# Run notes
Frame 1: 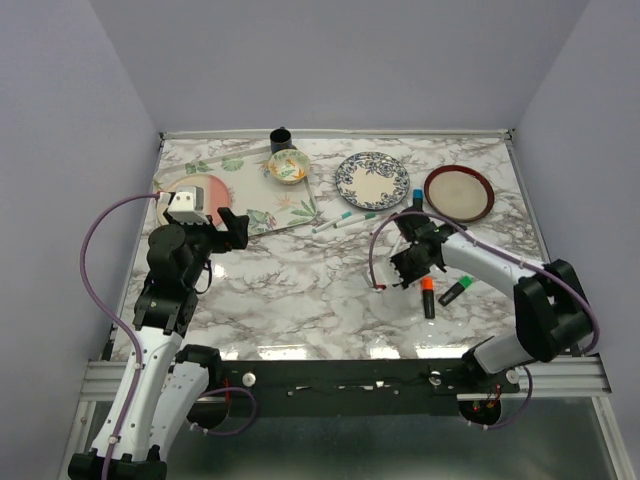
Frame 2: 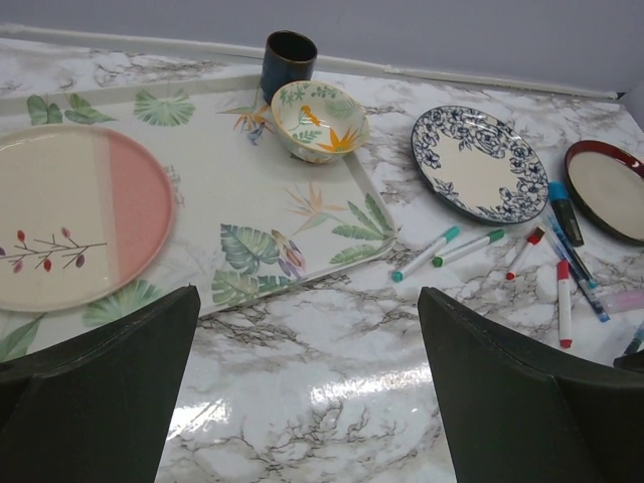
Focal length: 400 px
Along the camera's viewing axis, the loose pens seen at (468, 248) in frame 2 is 494 millimetres out.
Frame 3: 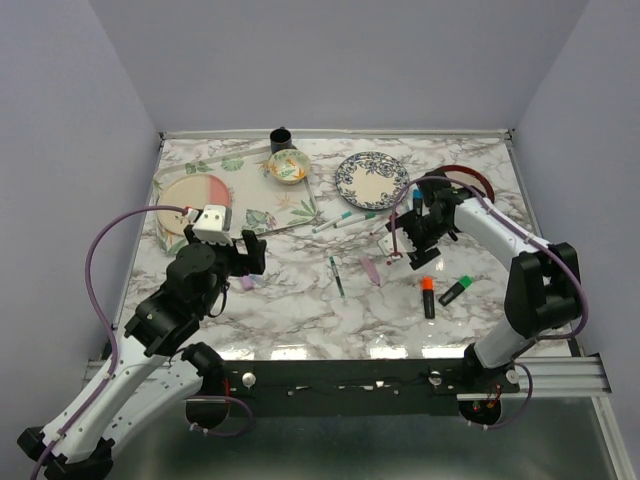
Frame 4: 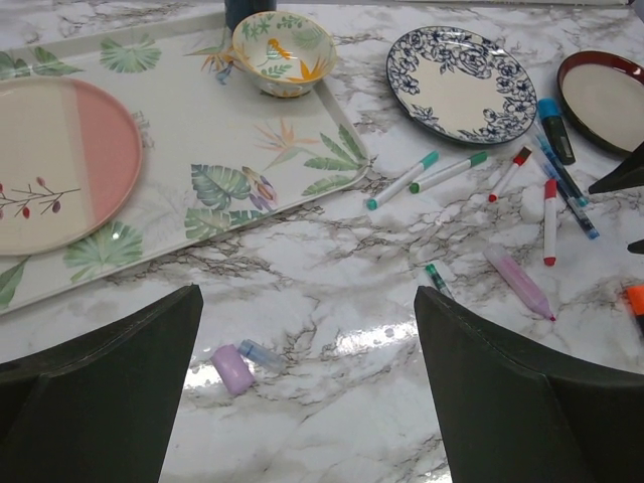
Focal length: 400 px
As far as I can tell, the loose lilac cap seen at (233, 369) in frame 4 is 347 millimetres from the camera.
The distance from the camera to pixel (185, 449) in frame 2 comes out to 325 millimetres.
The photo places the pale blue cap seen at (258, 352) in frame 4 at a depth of 364 millimetres.
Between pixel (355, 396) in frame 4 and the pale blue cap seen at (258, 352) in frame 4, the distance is 99 millimetres.
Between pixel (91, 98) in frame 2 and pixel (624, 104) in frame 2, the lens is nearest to pixel (91, 98) in frame 2.
